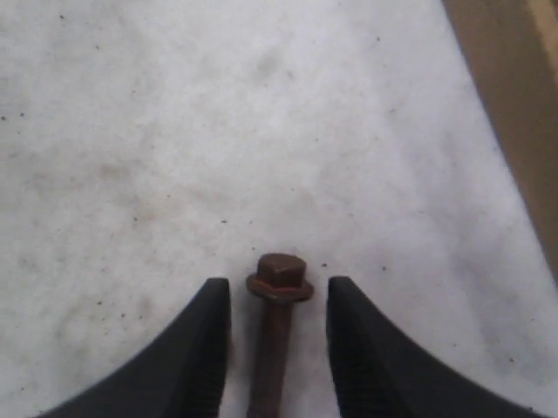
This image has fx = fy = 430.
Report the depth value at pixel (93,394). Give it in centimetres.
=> It's roughly 6.4 cm from the lens.
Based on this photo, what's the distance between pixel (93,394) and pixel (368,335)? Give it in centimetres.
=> Roughly 5.0 cm in a straight line.
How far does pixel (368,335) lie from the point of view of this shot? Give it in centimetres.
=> 8.5 cm or so.
